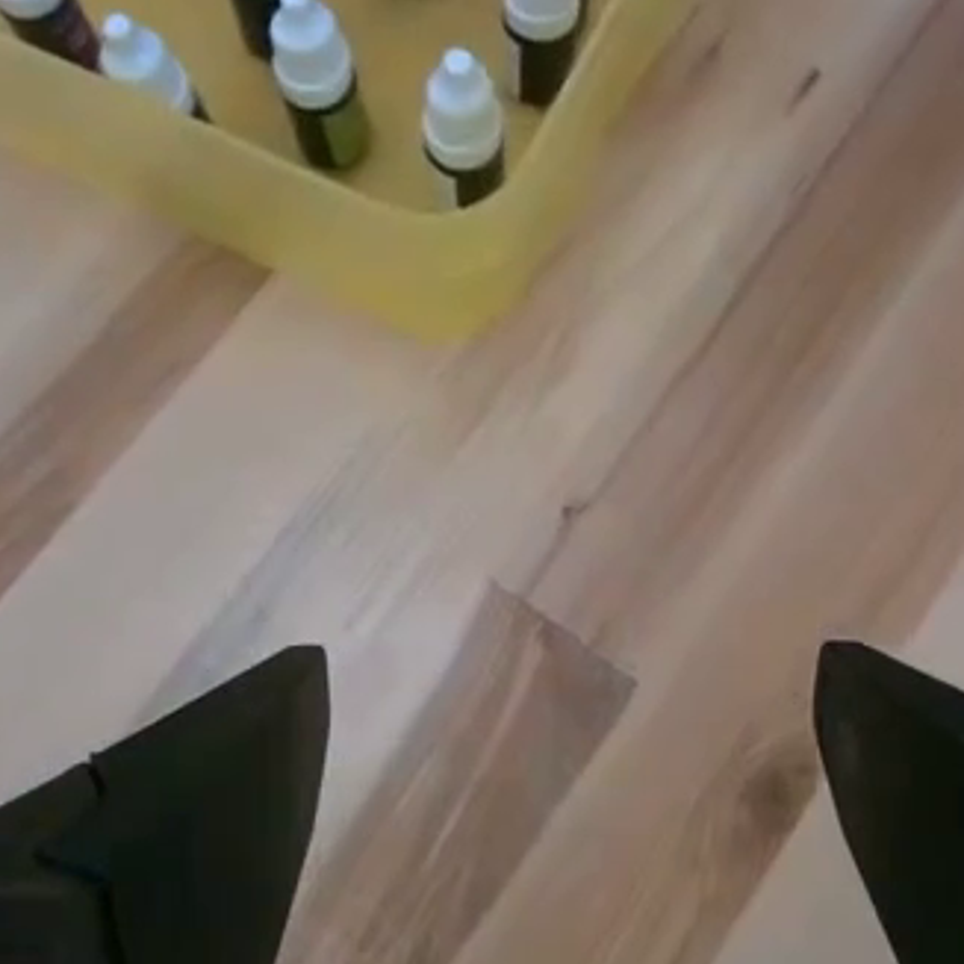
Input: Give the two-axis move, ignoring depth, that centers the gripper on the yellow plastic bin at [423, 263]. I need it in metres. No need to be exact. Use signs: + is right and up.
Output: [-0.03, +0.04]
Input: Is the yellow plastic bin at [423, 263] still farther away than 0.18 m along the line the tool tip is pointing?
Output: No.
